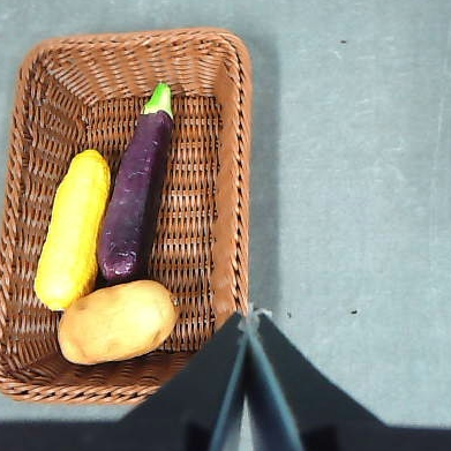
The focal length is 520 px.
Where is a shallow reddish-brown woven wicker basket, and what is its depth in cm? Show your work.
Location: (235, 168)
Endpoints: (116, 403), (123, 34)
Size in the image = √((123 - 116)² + (403 - 34)²) = 369 px
True size ≈ 28.9 cm
Depth = focal length · true size / size in the image = 520 · 28.9 / 369 = 40.7 cm
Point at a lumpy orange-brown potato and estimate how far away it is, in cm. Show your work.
Location: (115, 320)
Endpoints: (58, 335), (175, 311)
Size in the image = √((175 - 58)² + (335 - 311)²) = 119 px
True size ≈ 8.6 cm
Depth = focal length · true size / size in the image = 520 · 8.6 / 119 = 37.6 cm
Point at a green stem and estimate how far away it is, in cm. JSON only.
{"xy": [159, 99], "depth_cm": 43.3}
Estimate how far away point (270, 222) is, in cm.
45.4
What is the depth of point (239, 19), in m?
0.499
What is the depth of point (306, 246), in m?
0.447
